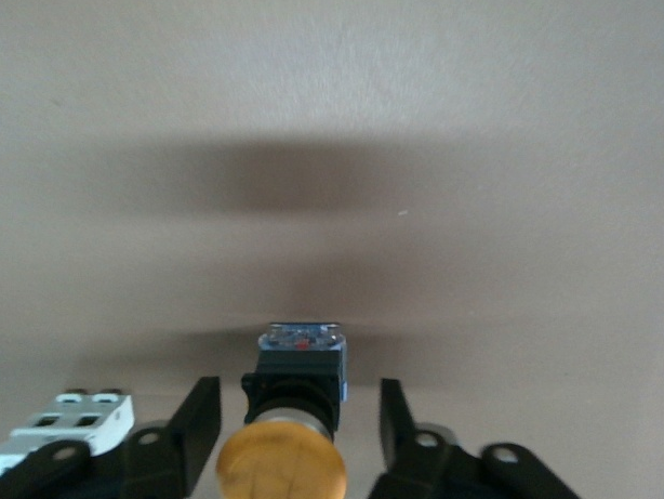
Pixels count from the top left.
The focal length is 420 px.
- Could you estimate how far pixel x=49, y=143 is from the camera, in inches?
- 6.6 in
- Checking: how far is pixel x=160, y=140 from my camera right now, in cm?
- 16.8 cm
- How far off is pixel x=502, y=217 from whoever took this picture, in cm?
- 17.8 cm
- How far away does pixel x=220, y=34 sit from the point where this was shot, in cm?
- 15.8 cm
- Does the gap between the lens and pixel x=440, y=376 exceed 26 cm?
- no
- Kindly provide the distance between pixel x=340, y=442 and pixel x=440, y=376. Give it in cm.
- 6.0 cm
